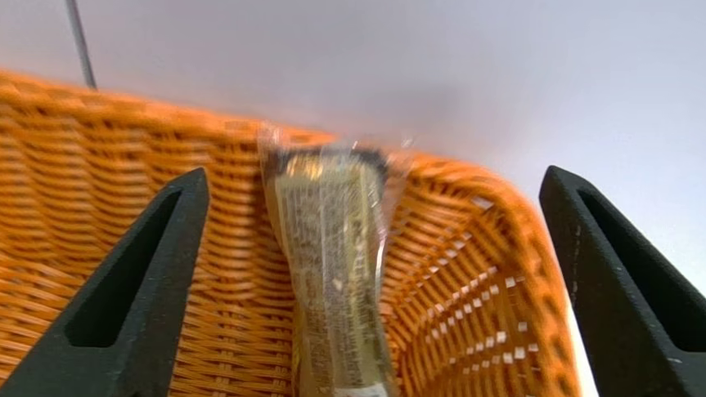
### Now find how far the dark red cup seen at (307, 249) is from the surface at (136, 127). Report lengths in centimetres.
not visible

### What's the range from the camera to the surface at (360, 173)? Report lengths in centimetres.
18.2

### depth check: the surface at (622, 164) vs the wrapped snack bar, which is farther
surface at (622, 164)

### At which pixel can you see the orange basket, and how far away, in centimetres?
(2, 180), 20.8 cm

